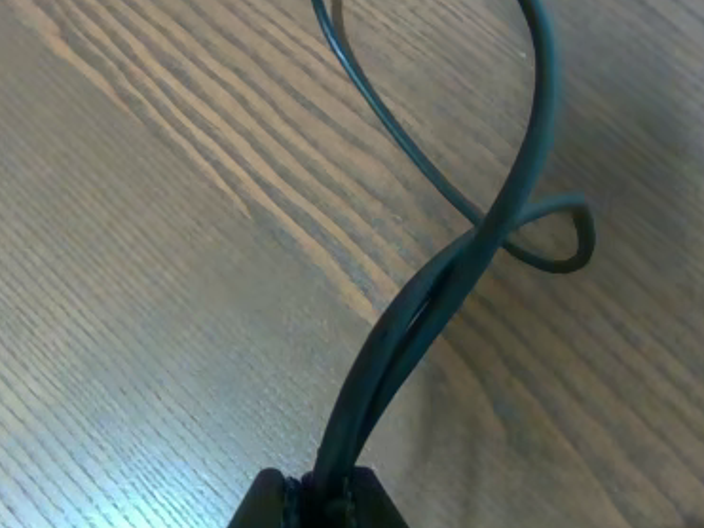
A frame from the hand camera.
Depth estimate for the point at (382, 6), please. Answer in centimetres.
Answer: 28.4
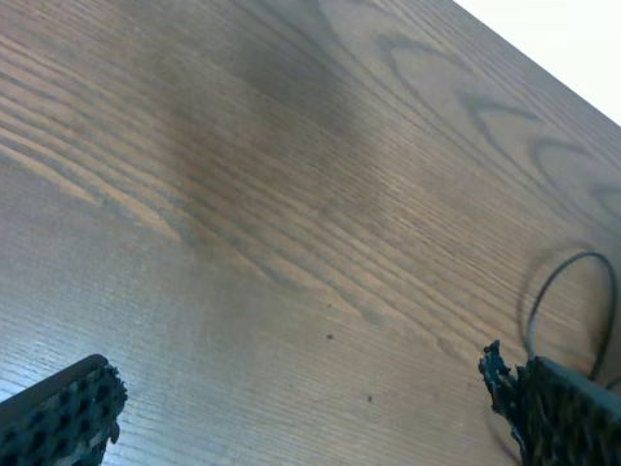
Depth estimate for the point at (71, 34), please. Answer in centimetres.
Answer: 30.5
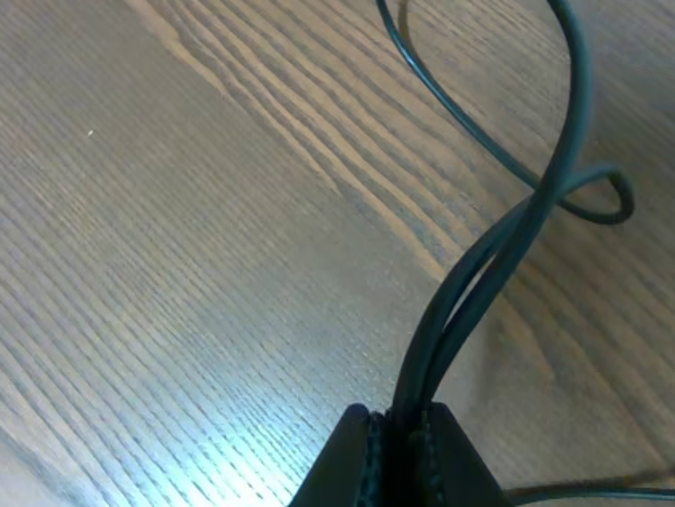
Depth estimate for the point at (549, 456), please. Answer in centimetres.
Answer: 22.4
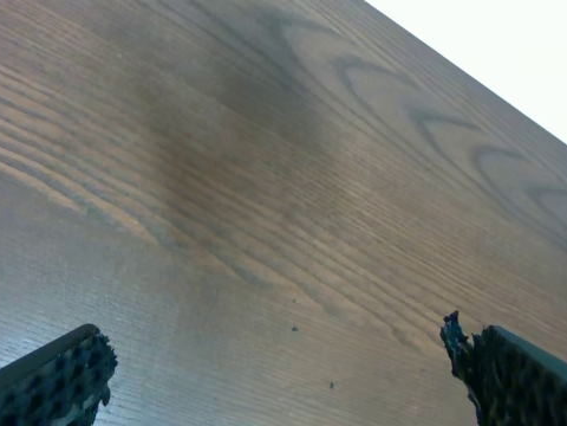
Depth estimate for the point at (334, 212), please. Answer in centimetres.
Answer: 38.0
